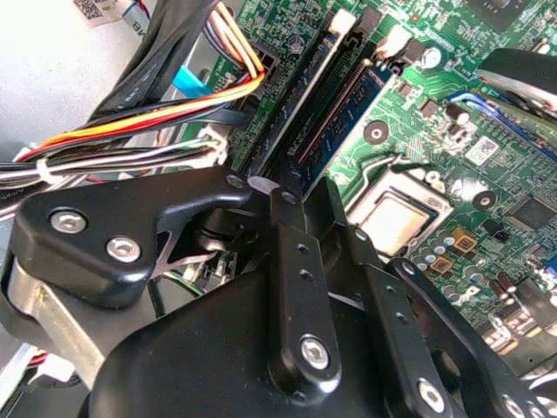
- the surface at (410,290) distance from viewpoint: 0.112 m
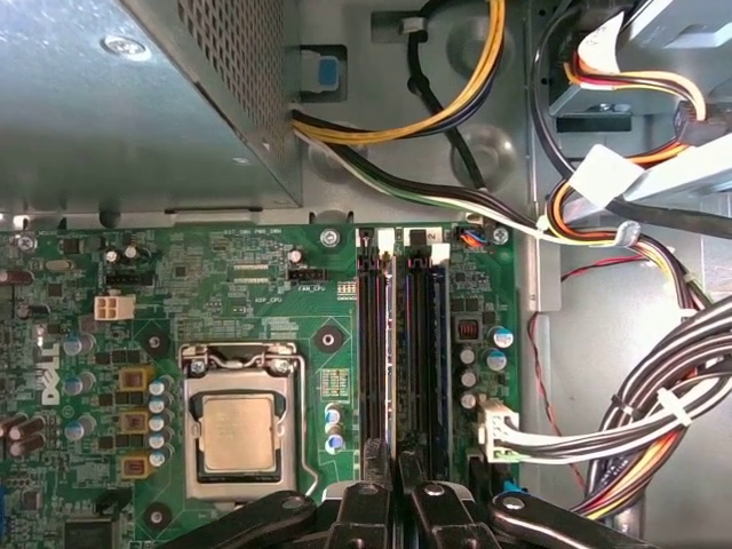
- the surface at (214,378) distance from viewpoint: 0.190 m
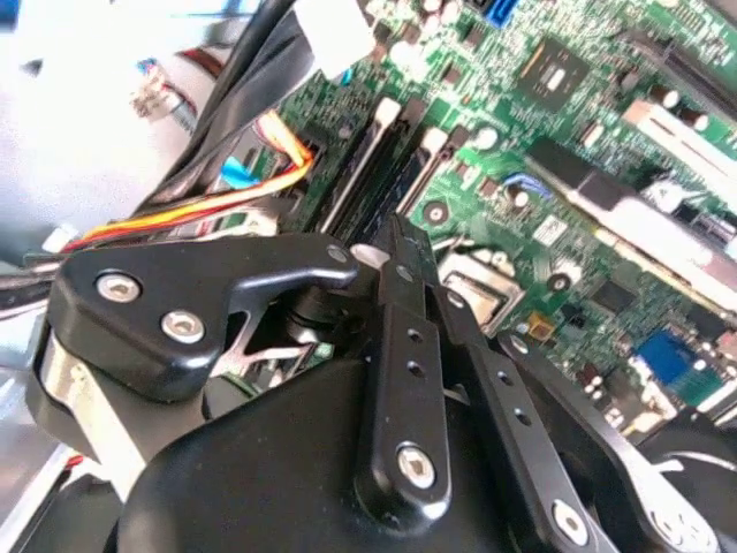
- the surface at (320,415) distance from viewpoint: 0.075 m
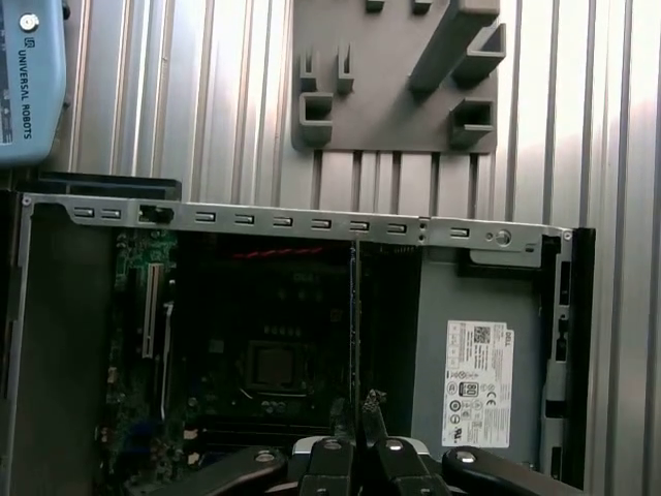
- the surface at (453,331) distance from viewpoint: 0.254 m
